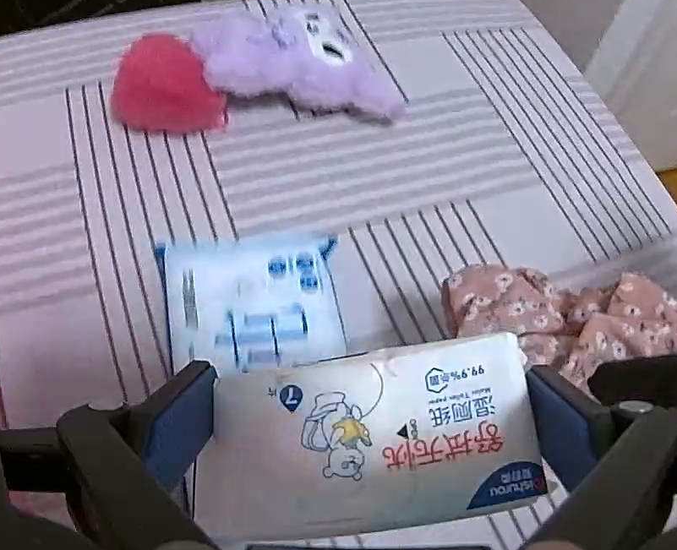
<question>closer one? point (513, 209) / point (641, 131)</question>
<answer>point (513, 209)</answer>
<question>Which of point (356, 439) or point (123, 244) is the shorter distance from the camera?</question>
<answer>point (356, 439)</answer>
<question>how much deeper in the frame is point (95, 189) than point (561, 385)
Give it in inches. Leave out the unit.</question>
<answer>6.9</answer>
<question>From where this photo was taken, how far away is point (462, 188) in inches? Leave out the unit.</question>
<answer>13.5</answer>
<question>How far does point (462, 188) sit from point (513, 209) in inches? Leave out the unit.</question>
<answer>1.2</answer>
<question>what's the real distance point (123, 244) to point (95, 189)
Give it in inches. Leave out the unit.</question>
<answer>1.5</answer>
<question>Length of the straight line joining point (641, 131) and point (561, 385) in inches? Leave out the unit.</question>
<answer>46.2</answer>
